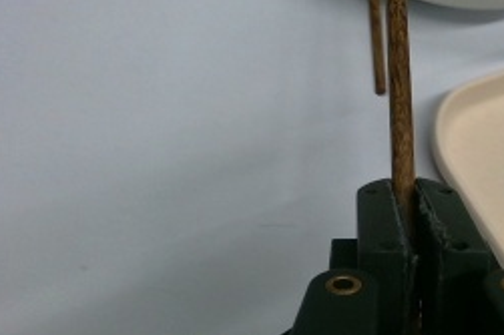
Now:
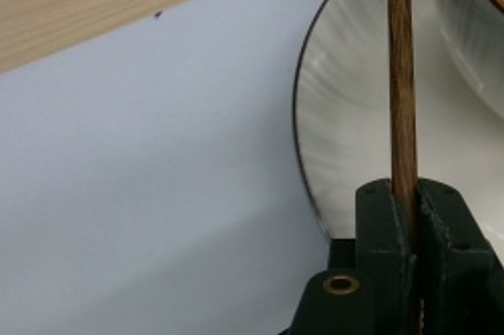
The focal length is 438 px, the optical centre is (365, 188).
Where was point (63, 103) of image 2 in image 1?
out of view
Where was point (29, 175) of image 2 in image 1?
out of view
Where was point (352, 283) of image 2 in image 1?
on the gripper
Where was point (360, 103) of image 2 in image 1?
out of view
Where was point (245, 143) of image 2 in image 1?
out of view
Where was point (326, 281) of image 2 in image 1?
on the gripper
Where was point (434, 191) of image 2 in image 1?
on the gripper
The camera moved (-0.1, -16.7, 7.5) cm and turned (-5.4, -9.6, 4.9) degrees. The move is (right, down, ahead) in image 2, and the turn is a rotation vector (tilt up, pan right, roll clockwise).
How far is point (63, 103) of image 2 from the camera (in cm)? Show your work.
In image 1: out of view, so can't triangulate
Depth ≈ 16.7 cm
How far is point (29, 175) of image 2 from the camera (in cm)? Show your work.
In image 1: out of view, so can't triangulate
Depth ≈ 15.7 cm
